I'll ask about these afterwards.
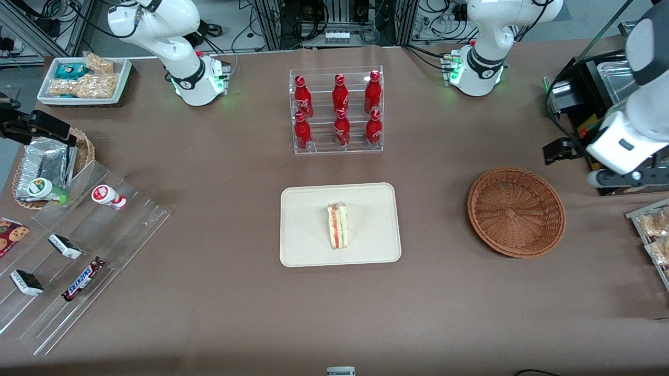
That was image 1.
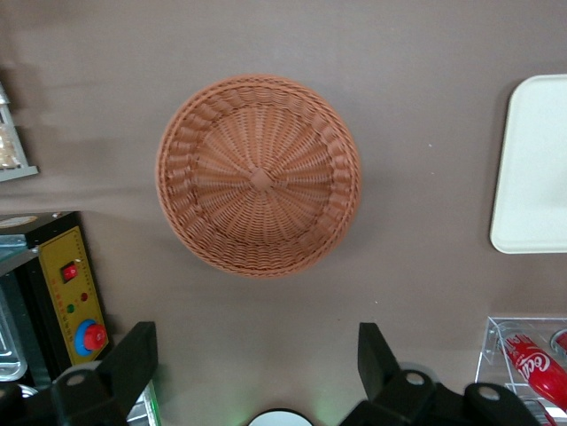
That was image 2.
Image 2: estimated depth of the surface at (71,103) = 20.7 in.
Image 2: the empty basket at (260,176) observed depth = 20.9 in.
